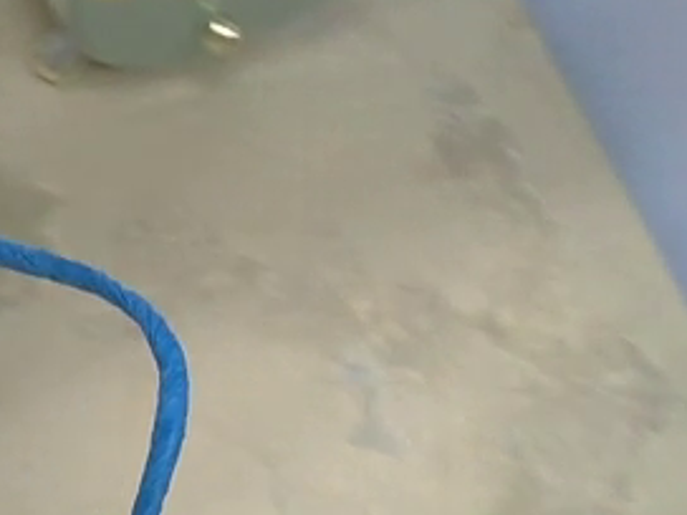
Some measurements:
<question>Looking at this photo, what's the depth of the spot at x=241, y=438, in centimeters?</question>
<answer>52.8 centimeters</answer>
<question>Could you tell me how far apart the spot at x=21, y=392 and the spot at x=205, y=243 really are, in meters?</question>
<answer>0.151 meters</answer>
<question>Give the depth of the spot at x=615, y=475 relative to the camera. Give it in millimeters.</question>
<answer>689 millimeters</answer>
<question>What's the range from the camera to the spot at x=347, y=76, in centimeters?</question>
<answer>70.6 centimeters</answer>
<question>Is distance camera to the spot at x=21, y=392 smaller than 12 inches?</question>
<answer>no</answer>
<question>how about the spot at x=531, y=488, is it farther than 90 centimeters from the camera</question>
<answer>no</answer>
